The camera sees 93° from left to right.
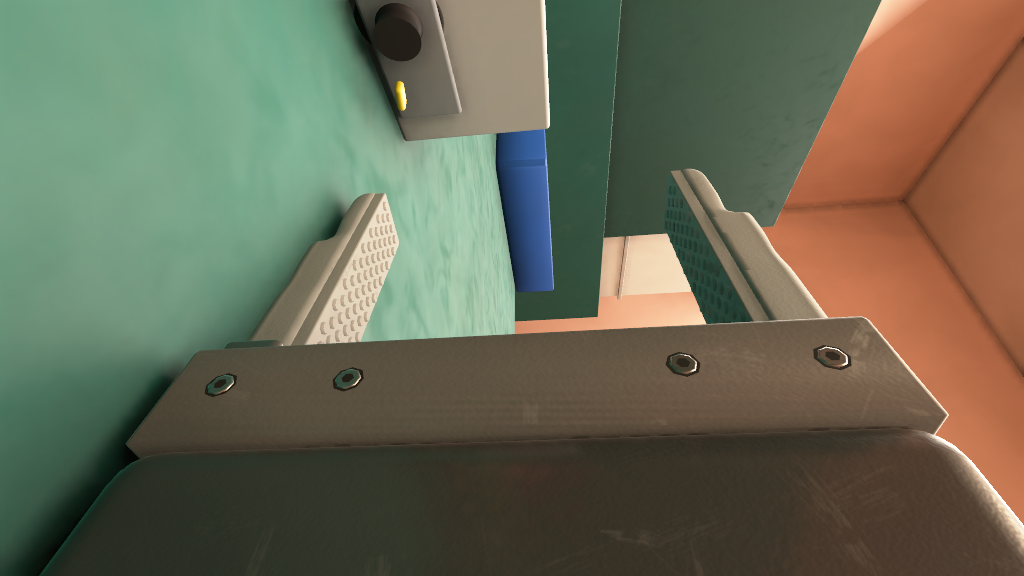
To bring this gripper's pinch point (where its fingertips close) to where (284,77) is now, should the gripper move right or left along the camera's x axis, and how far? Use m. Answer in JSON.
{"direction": "left", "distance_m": 0.065}

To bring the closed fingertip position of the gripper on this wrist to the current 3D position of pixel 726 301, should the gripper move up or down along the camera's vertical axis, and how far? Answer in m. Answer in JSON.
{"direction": "down", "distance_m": 0.029}

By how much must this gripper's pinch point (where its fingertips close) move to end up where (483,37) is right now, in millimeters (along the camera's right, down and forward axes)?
(-16, -69, 23)

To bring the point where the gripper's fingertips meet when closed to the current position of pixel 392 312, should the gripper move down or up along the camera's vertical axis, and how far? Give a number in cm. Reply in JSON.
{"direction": "down", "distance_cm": 3.7}

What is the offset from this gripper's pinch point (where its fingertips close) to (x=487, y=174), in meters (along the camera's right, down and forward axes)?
(-0.033, -0.105, 0.401)

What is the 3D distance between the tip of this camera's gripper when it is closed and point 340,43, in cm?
8.5

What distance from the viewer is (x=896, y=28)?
172.2 cm

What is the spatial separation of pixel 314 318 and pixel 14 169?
2.20 inches

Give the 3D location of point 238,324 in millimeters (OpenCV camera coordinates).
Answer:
(-58, 8, 103)

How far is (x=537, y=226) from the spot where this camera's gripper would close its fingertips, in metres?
0.585

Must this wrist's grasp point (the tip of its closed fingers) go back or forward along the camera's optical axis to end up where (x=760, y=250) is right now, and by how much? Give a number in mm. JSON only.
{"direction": "back", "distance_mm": 49}

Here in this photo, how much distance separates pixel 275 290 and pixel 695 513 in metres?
0.104

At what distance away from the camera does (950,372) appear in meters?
1.859

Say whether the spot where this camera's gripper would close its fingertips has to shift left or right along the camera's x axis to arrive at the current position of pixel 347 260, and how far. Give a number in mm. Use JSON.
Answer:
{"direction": "left", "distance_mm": 48}

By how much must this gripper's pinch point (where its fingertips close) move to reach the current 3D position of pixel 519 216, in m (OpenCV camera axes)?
(0.006, -0.081, 0.563)

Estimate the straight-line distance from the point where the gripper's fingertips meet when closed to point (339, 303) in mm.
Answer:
71

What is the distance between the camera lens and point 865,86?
1901 mm

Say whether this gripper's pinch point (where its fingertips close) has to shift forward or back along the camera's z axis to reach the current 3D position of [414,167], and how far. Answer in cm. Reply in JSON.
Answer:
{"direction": "forward", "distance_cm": 8.8}

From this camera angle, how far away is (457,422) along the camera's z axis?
6.6cm

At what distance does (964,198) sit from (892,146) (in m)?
0.348
